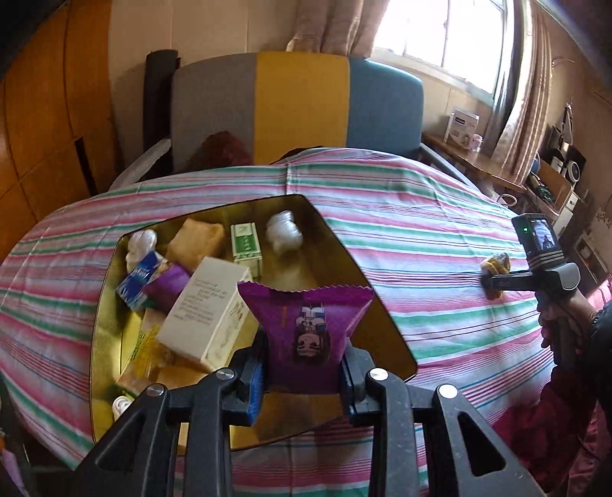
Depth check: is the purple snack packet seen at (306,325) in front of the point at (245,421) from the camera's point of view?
No
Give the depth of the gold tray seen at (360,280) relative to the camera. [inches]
8.9 in or so.
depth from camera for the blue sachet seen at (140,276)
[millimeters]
Looks like 235 mm.
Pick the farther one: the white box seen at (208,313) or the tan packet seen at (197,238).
The tan packet.
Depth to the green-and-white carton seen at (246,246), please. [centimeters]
Somewhere near 27.0 cm.
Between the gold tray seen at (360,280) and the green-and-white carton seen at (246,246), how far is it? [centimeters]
About 13.5 cm, straight-line.
